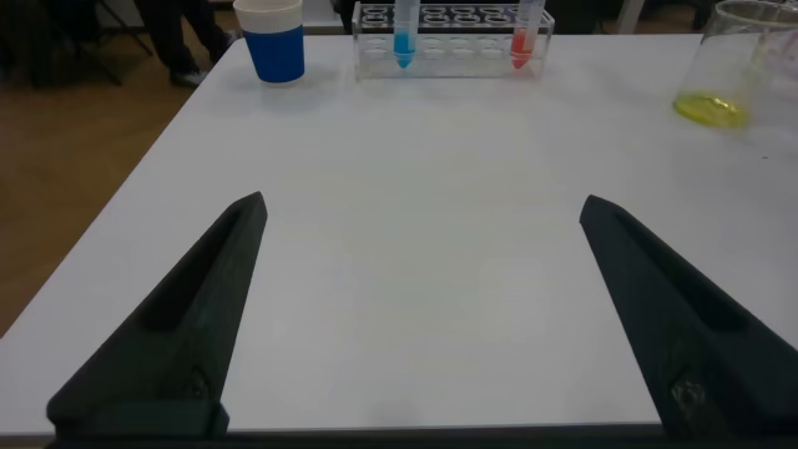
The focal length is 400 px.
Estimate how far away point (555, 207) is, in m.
0.34
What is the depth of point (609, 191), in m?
0.35
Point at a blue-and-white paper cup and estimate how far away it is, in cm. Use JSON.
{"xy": [269, 18], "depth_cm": 43.4}
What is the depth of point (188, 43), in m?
2.48
